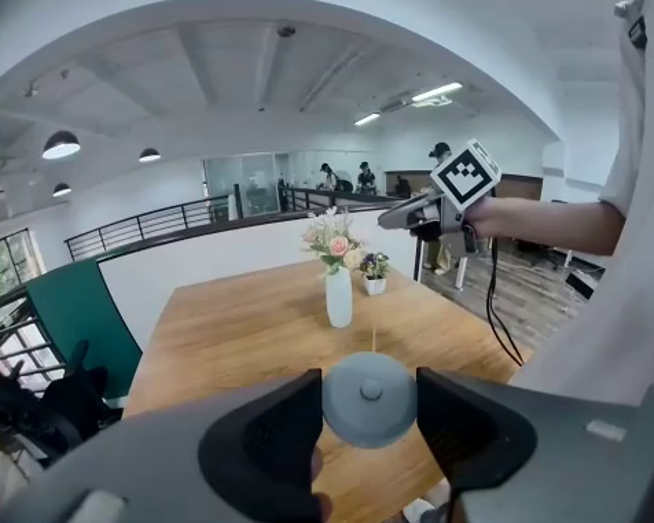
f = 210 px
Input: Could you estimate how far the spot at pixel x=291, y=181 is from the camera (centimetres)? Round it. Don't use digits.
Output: five hundred sixty-seven centimetres
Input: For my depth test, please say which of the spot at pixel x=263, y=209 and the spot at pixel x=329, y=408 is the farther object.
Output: the spot at pixel x=263, y=209
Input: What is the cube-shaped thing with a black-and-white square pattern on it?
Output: A tracking marker cube
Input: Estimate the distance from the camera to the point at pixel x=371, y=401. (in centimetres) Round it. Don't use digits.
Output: eight centimetres
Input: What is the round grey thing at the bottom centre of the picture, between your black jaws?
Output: It is a round grey lid-like object with a small knob in its middle.
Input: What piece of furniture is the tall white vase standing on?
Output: The tall white vase is standing on a wooden table.
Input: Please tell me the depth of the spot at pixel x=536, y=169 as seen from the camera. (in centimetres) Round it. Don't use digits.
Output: two hundred seventy centimetres
